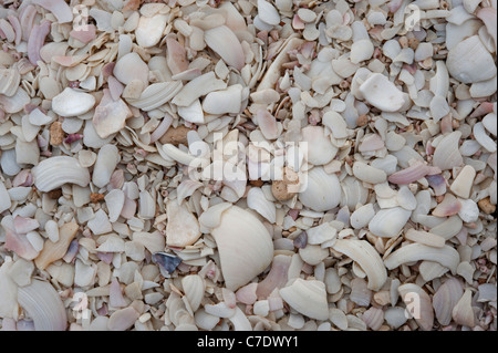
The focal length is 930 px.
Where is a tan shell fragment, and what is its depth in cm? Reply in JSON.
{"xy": [56, 247], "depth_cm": 45.6}
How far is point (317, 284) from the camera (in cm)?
44.6
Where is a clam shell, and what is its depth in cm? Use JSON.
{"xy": [321, 190], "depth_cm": 45.1}
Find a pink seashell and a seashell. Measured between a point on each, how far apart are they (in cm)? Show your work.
Pink seashell: pixel (38, 40), depth ≈ 47.3 cm
Seashell: pixel (240, 246), depth ≈ 44.7 cm
Offset across the image ≈ 14.6 cm
Depth offset = 47.3 - 44.7 = 2.6 cm
Straight-line distance = √(offset across the image² + depth offset²) = √(14.6² + 2.6²) = 14.8 cm
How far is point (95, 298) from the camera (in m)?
0.456
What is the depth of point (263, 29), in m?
0.475
